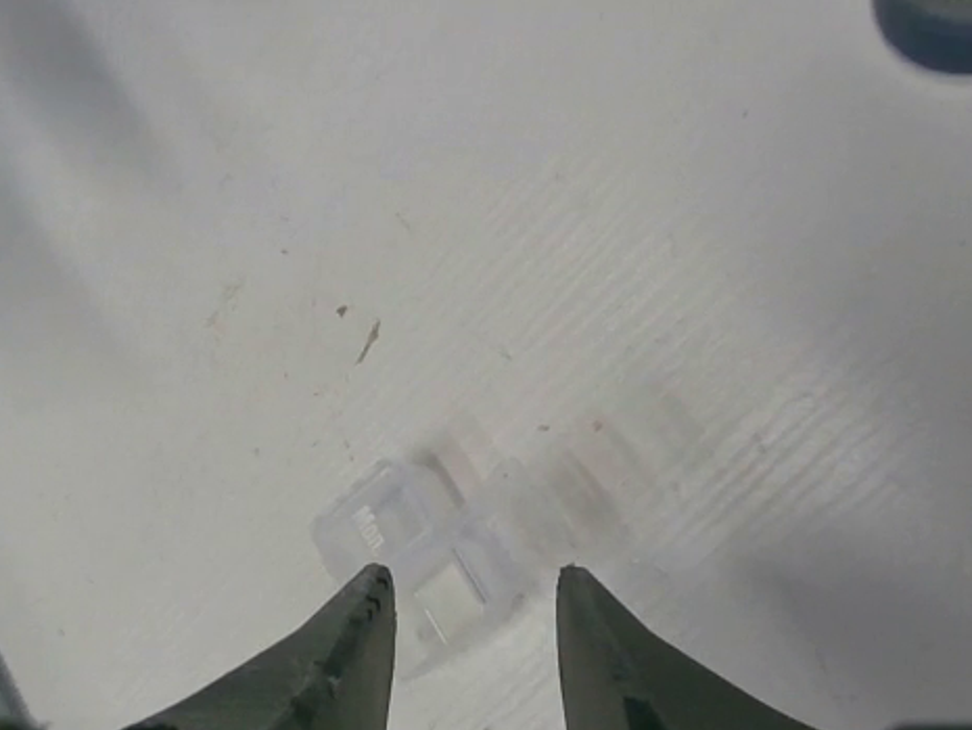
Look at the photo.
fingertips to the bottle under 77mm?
Nope.

